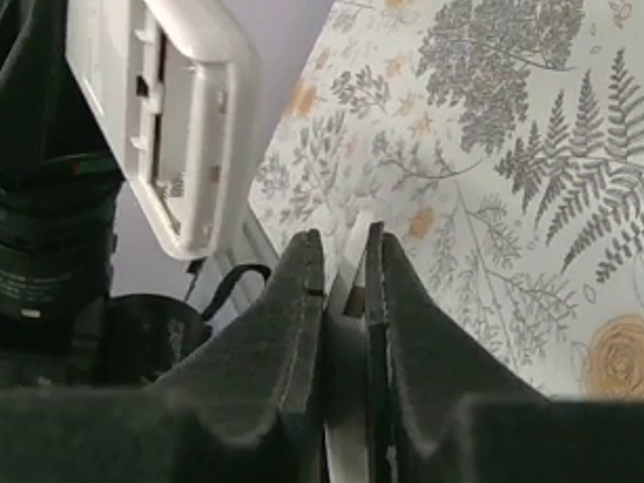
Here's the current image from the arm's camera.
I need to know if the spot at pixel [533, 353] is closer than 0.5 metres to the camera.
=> Yes.
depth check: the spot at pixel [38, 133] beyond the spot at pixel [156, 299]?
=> No.
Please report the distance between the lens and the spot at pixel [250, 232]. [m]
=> 0.701 metres.
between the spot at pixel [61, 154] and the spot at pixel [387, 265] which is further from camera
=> The spot at pixel [61, 154].
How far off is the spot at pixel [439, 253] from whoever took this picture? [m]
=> 0.437 metres.
